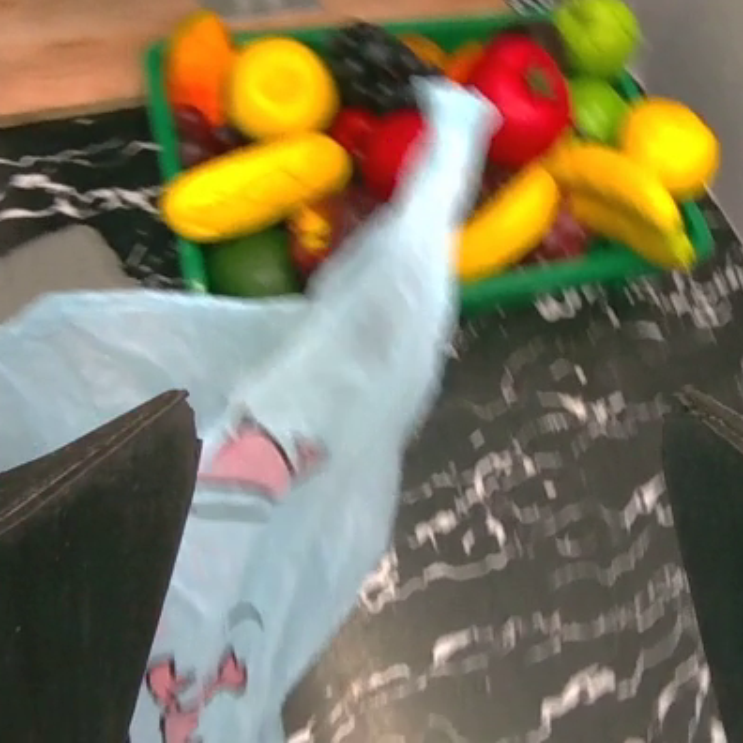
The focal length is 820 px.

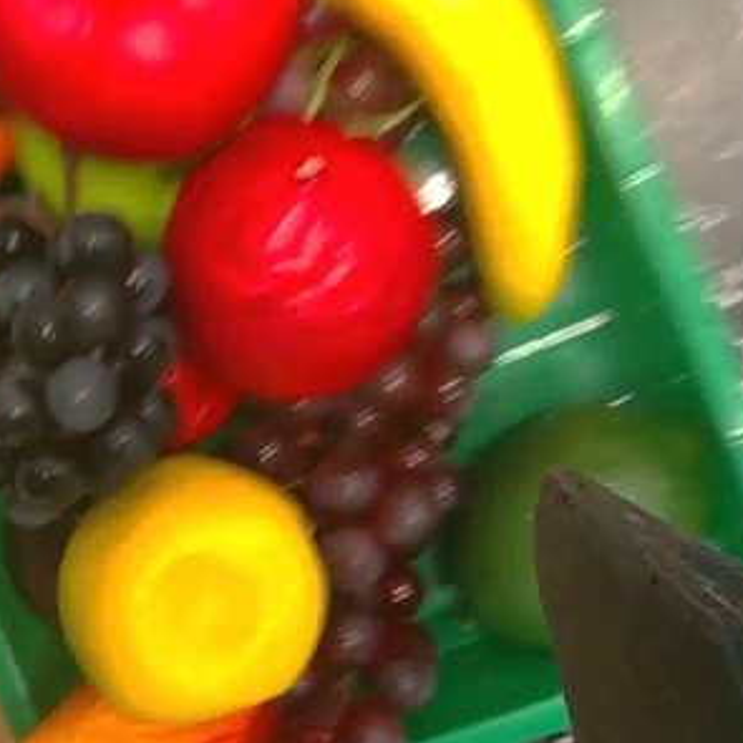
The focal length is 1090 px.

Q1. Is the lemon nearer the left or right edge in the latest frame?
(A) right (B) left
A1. B

